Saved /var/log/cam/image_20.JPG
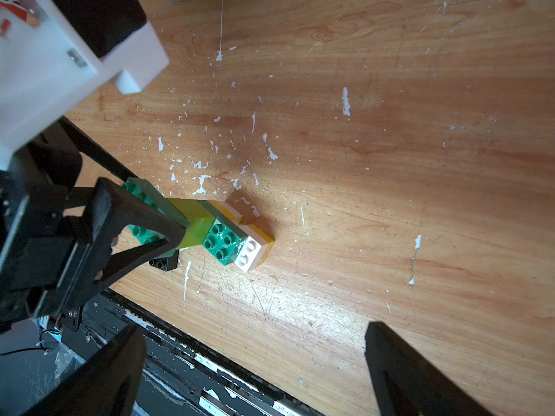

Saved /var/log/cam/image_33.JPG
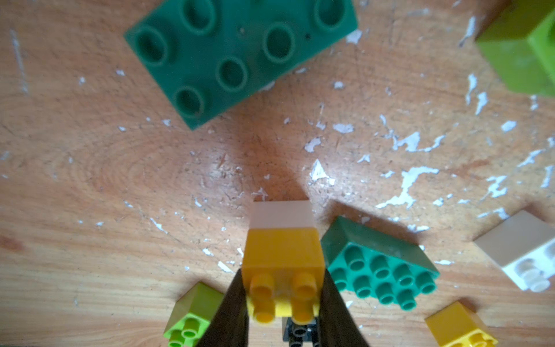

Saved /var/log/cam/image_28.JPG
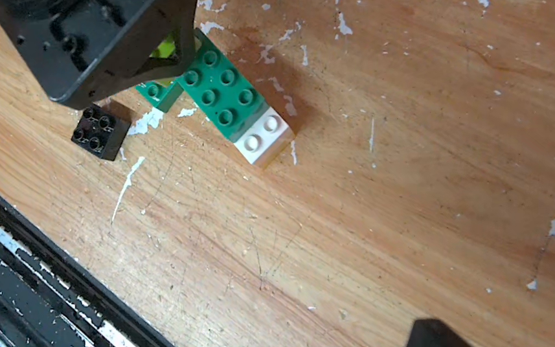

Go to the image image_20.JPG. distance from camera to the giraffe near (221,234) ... 22.2 cm
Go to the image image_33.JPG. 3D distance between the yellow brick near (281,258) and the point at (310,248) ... 1.3 cm
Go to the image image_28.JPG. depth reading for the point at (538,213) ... 28.0 cm
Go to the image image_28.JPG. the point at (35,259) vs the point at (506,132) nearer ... the point at (506,132)
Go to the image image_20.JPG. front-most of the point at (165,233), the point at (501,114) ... the point at (165,233)
